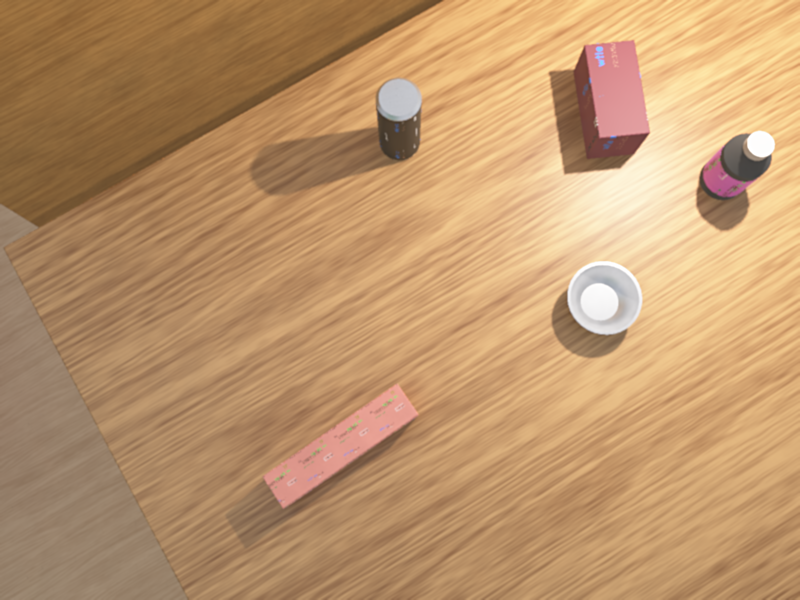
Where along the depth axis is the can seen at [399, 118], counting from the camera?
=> It's about 0.916 metres away.
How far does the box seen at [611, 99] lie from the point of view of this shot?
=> Depth: 0.983 metres.
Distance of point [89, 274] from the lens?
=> Roughly 1.021 metres from the viewpoint.
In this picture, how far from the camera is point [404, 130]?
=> Roughly 0.947 metres from the viewpoint.
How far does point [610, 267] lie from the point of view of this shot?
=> The depth is 0.989 metres.
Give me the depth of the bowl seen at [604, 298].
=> It's 1.004 metres away.
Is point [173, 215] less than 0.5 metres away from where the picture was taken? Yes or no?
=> no
